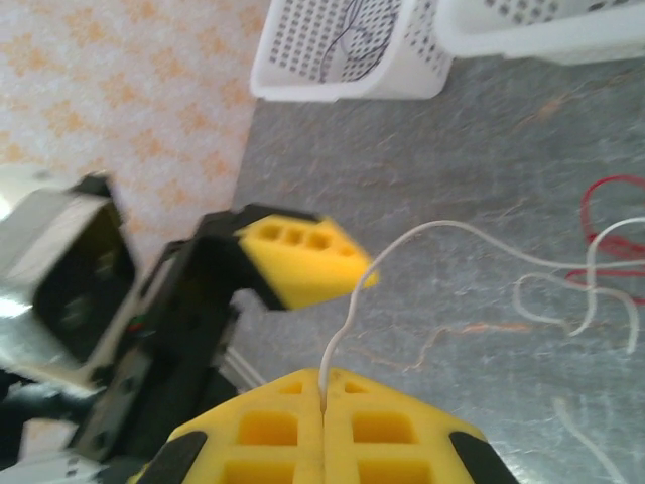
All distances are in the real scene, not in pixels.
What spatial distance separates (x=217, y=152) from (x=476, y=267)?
57.2 centimetres

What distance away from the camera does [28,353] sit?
127 millimetres

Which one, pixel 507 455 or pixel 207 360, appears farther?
pixel 507 455

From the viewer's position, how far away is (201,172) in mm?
740

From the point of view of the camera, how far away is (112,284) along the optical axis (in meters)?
0.14

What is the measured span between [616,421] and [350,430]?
252 millimetres

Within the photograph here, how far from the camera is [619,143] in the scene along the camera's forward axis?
258 millimetres

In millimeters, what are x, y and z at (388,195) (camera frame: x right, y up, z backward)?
(65, 46, -417)

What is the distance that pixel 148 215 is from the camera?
0.70 meters

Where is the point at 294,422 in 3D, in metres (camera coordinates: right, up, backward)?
(-0.006, -0.033, -0.070)

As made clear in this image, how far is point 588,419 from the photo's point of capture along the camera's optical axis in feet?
0.80

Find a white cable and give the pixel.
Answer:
(350, 309)

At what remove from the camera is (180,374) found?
0.17m

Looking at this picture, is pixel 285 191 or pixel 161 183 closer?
pixel 285 191

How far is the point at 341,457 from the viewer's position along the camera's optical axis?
5.7cm

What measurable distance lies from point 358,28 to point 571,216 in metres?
0.36

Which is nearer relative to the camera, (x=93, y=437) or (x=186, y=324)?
(x=93, y=437)

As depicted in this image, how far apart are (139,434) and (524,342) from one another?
9.93 inches
